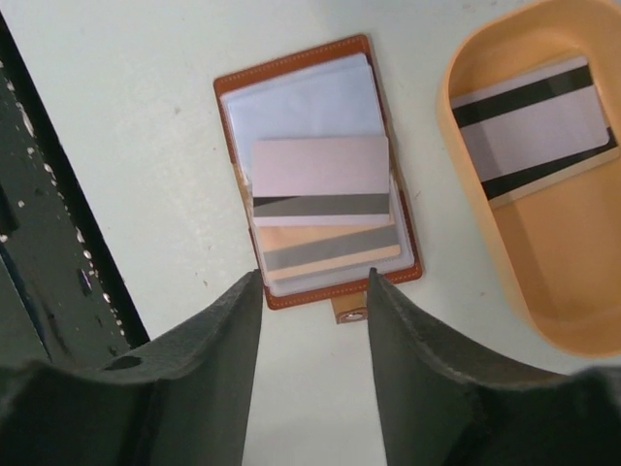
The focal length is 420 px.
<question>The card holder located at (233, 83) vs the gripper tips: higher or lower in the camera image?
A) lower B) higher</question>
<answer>B</answer>
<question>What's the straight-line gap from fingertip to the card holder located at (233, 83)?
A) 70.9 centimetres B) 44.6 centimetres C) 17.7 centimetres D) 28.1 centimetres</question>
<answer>C</answer>
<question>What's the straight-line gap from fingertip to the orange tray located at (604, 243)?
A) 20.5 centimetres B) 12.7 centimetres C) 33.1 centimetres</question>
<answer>A</answer>
